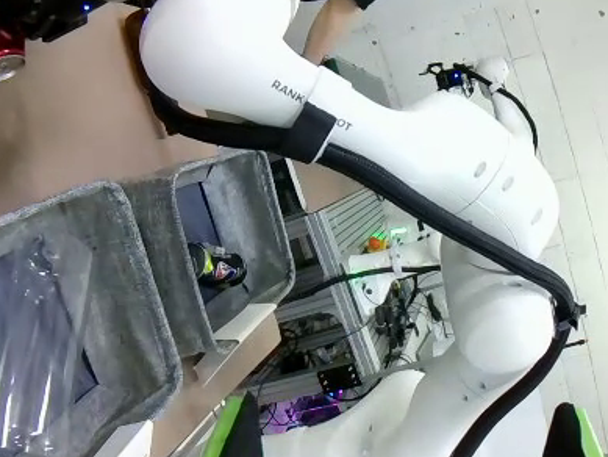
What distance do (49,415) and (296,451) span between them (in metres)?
0.446

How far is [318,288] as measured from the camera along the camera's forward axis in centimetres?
190.4

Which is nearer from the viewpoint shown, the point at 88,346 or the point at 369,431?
the point at 88,346

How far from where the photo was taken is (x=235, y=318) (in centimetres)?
75.3

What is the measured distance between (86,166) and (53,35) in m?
0.180

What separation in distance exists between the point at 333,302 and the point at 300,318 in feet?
0.583

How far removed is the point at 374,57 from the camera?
3.318m

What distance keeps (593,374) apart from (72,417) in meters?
3.535

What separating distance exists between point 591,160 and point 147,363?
308.3 cm

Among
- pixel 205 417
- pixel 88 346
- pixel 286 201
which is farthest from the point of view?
pixel 286 201

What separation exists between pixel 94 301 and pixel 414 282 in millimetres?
2086

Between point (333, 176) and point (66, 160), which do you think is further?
point (333, 176)

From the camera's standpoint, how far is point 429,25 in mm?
3152

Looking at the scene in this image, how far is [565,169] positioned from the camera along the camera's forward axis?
3059 millimetres

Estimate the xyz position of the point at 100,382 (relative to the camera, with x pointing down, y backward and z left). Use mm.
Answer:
(156, -553, 216)

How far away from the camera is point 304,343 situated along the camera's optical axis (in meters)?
2.111

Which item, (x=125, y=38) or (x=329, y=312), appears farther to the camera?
(x=329, y=312)

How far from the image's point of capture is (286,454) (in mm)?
827

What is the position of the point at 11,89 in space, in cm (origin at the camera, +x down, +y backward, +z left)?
(-15.6, -55.6, 32.2)

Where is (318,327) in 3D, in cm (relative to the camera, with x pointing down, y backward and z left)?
(37.1, -210.3, -5.0)

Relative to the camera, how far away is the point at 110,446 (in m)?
0.469

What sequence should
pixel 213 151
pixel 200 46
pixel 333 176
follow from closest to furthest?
pixel 200 46 → pixel 213 151 → pixel 333 176

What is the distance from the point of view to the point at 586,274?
3.145 meters
